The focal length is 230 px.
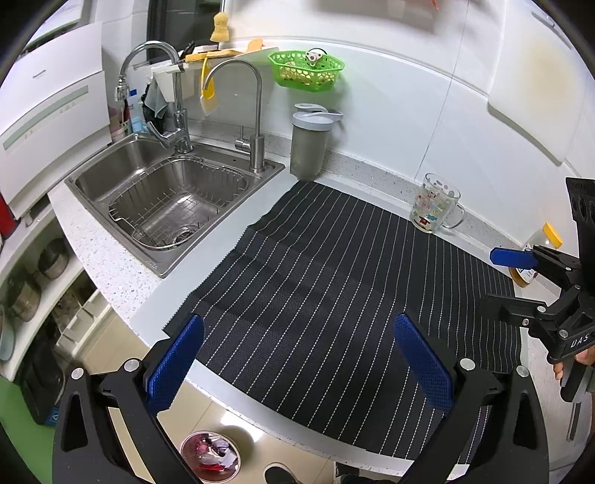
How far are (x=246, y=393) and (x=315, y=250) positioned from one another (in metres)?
0.24

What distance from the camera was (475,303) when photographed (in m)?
0.34

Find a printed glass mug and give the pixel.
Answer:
[435,205]

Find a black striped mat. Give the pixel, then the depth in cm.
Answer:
[335,283], 33.8 cm

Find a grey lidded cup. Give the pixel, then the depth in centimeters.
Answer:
[311, 145], 44.9 centimeters

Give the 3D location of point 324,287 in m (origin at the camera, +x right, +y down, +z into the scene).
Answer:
(0.036, 0.053, 0.333)

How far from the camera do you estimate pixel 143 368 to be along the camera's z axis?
0.203 ft

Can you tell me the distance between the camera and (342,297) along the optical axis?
326mm

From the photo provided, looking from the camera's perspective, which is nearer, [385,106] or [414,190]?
[385,106]

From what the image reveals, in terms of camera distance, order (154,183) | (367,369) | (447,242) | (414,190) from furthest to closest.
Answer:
(154,183) → (414,190) → (447,242) → (367,369)

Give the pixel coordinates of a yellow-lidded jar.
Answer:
[539,242]

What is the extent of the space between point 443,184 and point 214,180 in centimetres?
56.6

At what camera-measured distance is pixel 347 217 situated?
17.61 inches

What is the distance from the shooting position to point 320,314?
0.30 metres

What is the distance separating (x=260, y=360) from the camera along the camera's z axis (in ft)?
0.83

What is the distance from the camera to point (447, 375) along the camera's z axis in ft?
0.20

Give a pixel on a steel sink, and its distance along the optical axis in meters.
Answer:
[167,197], 0.589 meters

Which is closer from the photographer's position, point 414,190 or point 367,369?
point 367,369

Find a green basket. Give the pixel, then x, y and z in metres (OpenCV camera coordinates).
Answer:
[305,71], at (0.010, -0.332, 0.327)

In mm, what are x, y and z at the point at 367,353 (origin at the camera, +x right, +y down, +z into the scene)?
(90, 135, 274)

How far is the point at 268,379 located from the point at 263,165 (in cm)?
46.3

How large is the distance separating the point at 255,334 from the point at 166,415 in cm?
97.5

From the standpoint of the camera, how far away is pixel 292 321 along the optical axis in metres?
0.29
